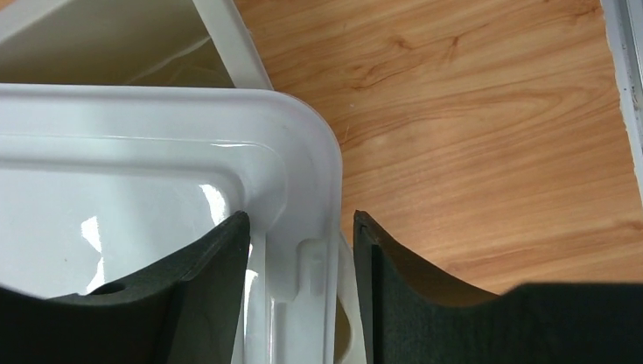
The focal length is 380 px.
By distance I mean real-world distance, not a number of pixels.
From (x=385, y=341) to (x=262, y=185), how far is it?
74 millimetres

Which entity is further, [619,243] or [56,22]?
[619,243]

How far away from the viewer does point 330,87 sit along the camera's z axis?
11.37 inches

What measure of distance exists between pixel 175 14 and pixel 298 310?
16.7 cm

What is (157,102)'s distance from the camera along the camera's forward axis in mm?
138

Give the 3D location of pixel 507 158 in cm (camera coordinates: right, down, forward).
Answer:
(14.2, -1.8, 28.8)

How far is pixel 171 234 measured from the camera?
0.147m

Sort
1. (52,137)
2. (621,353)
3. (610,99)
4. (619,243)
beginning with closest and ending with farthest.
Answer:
1. (621,353)
2. (52,137)
3. (610,99)
4. (619,243)

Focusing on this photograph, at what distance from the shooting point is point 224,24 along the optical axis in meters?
0.146

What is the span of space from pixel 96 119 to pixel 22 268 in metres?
0.074

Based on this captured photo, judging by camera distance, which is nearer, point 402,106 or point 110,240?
point 110,240

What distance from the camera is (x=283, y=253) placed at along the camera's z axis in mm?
143

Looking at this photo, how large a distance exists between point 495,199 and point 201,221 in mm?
236

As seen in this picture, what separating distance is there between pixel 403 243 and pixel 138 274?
0.249 m

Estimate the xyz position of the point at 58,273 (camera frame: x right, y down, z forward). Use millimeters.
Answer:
(-110, 38, 155)

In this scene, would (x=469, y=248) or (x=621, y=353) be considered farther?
(x=469, y=248)

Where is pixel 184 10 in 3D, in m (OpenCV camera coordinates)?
(-0.075, -0.093, 0.200)

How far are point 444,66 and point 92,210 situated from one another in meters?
0.245

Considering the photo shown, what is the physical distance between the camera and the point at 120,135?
5.55 inches

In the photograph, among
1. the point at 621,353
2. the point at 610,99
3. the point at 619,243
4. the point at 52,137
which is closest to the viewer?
the point at 621,353

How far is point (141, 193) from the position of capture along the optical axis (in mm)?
144

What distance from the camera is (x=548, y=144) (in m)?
0.283

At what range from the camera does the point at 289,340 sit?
0.150 metres
